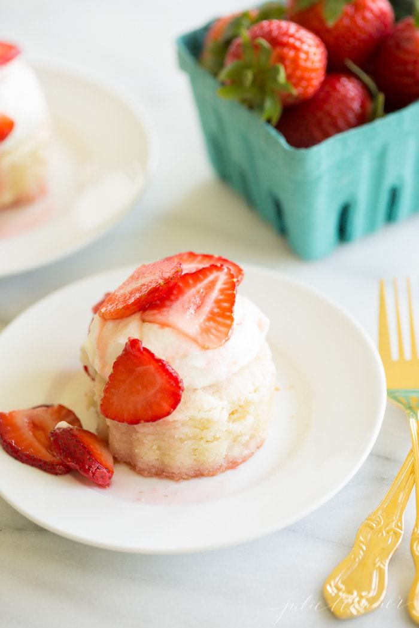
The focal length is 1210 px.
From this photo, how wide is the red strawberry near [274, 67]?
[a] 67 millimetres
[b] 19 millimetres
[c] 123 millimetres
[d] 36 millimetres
d
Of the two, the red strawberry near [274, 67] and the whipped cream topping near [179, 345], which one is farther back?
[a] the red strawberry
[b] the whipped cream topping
a
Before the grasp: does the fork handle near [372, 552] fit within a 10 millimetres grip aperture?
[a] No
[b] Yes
a
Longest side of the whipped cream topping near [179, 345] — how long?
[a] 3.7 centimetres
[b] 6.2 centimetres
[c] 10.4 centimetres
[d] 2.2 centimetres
b
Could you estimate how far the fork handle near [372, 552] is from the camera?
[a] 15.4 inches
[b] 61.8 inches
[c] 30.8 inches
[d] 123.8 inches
a
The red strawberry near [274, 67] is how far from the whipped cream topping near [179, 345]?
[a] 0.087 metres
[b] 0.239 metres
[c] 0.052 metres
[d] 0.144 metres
d
